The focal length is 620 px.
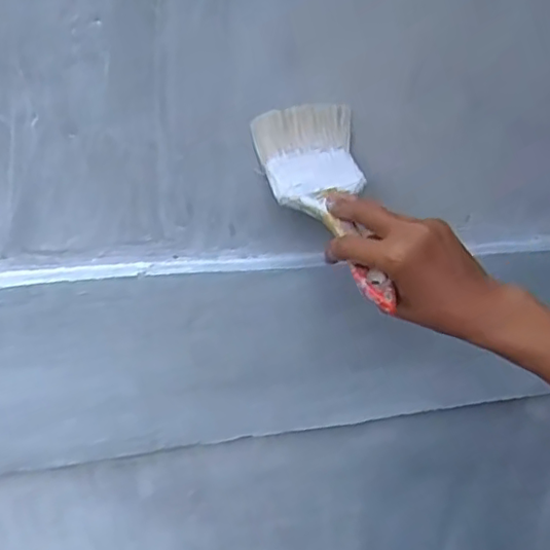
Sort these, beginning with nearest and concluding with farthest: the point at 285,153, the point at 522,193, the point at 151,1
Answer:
the point at 151,1
the point at 285,153
the point at 522,193

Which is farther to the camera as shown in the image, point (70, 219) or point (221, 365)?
point (221, 365)

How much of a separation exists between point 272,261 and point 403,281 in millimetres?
177

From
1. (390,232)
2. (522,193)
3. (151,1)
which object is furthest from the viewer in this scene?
(522,193)

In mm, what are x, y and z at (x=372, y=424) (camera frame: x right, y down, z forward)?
(109, 166, 690)

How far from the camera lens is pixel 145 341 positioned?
568 millimetres

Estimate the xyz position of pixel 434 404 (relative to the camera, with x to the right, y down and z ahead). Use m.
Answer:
(0.176, 0.143, 0.679)

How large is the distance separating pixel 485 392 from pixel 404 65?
14.52 inches

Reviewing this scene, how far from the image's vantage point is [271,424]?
26.11 inches

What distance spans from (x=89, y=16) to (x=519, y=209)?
16.89 inches

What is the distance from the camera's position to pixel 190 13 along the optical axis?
46.9 cm

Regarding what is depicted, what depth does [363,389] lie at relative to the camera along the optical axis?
663 millimetres

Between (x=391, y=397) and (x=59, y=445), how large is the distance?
337 mm

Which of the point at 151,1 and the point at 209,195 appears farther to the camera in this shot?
the point at 209,195

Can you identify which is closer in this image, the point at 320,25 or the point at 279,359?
the point at 320,25

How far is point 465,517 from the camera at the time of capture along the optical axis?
0.826 meters

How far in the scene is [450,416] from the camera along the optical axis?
2.294 ft

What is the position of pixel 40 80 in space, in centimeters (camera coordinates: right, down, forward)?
(-17.2, -14.3, 46.2)

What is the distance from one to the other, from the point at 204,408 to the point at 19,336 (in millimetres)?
191

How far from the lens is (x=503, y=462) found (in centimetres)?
77.8

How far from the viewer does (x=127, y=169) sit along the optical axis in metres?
0.509

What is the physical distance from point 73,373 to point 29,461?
11.3 cm

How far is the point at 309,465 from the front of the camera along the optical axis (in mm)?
710
